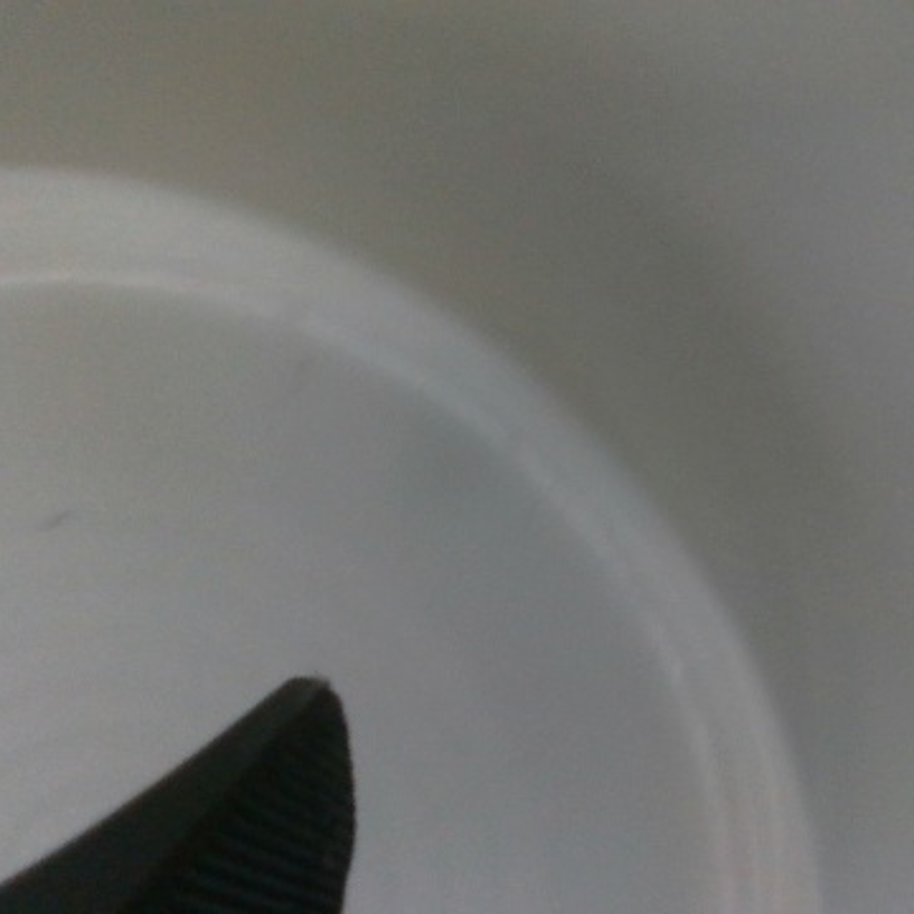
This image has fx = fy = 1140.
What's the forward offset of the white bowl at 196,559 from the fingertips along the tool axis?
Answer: Approx. 1.5in.
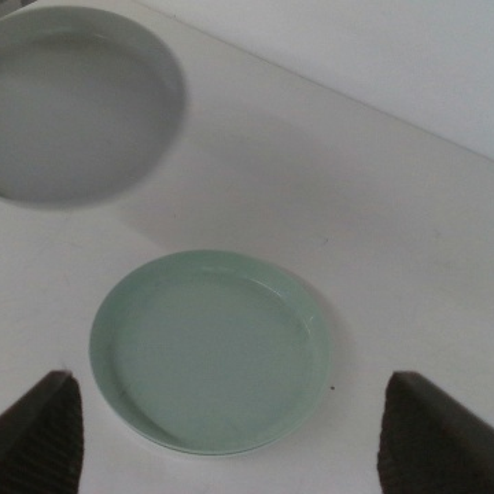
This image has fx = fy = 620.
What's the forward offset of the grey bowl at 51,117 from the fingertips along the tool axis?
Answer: Approx. 13.8in.
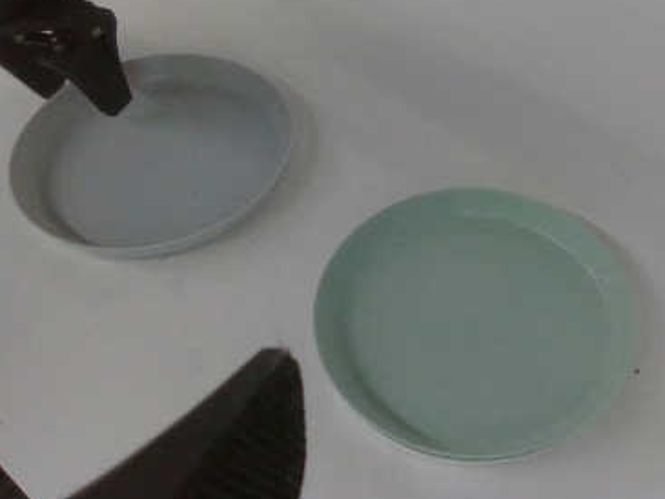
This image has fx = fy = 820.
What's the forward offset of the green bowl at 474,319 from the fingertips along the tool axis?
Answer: Approx. 13.0in.
